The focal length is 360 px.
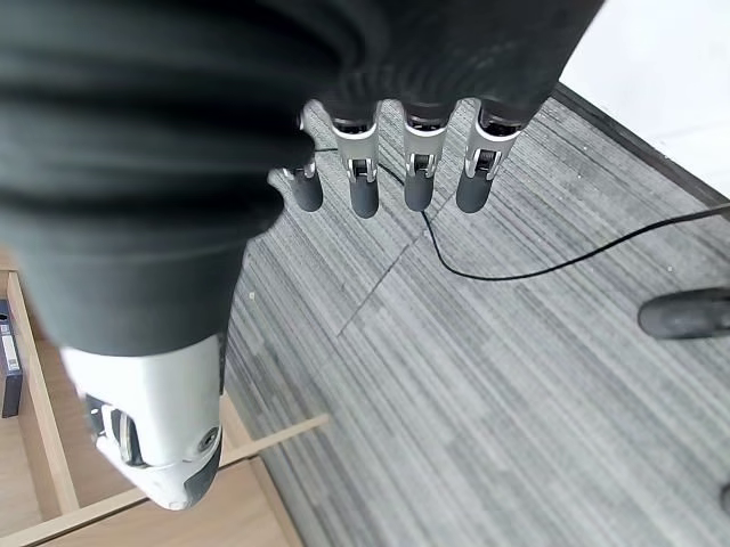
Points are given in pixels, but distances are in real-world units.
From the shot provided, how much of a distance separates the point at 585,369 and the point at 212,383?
0.66 meters

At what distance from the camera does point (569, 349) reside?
58.6cm

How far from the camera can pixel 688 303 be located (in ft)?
1.57

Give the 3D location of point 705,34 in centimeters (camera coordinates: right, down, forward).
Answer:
(37.8, -27.1, 36.2)

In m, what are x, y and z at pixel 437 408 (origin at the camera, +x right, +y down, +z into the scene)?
(0.186, 0.242, 0.738)

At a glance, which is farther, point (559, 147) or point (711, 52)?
point (559, 147)

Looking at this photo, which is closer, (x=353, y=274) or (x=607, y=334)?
(x=607, y=334)

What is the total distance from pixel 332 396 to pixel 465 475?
363 millimetres

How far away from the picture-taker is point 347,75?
0.06 m

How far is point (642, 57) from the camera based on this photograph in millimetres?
422

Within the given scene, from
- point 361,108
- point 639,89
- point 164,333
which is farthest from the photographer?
point 639,89

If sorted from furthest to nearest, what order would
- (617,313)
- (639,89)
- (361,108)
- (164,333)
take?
(617,313) > (639,89) > (361,108) > (164,333)

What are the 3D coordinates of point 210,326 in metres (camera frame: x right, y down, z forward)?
(-0.024, 0.006, 0.064)

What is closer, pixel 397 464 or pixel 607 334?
pixel 607 334

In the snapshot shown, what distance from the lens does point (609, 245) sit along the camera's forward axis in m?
0.55

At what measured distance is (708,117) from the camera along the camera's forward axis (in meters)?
0.41

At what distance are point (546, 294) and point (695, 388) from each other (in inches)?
8.85

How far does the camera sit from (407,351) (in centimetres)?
77.8

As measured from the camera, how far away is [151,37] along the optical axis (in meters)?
0.04

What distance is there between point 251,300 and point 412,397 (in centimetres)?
61.3

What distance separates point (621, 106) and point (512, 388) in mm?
458

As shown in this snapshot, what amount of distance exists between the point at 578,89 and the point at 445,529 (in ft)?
2.68

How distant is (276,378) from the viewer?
1082 mm
